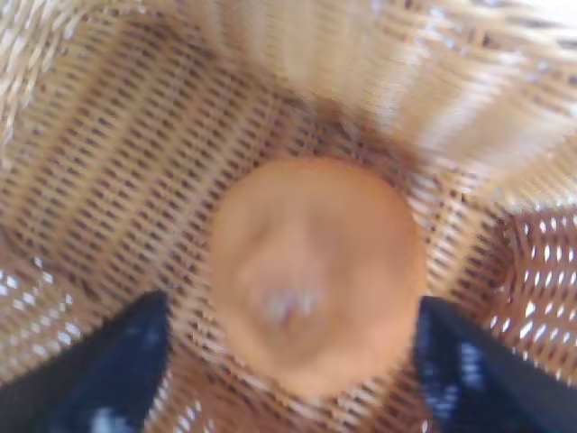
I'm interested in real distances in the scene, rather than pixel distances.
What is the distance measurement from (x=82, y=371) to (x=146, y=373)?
28 mm

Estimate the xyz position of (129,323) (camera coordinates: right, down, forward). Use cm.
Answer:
(-3.4, 2.5, 9.8)

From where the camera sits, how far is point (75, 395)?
0.238 ft

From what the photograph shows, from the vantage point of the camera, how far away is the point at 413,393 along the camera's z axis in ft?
0.622

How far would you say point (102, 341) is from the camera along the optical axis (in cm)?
9.0

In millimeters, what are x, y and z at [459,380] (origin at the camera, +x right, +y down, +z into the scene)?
(35, 36, 96)

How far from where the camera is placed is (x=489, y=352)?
9.0 centimetres

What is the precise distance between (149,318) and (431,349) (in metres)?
0.066

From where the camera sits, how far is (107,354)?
86 mm

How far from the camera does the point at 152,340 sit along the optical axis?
0.109m

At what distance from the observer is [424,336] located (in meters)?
0.115

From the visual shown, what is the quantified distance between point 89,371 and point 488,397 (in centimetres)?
7.0

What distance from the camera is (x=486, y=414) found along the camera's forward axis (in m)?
0.084

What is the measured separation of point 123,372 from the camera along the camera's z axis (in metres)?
0.092

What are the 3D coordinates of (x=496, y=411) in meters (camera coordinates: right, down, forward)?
(0.035, 0.035, 0.080)

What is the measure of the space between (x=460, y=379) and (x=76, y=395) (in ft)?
0.236
